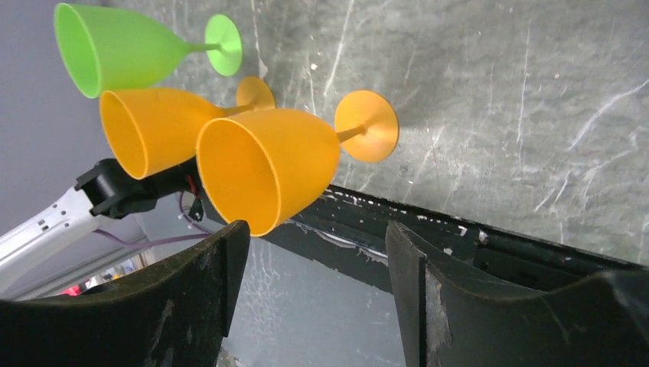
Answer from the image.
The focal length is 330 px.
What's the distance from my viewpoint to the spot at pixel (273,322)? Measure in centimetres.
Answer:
59.6
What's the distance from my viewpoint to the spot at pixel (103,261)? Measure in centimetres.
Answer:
78.8
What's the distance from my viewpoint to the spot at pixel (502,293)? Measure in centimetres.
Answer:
6.0
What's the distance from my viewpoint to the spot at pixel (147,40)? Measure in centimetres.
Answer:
32.0
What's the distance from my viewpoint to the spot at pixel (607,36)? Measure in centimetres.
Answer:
21.0
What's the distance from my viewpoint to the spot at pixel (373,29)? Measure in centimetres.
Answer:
30.0
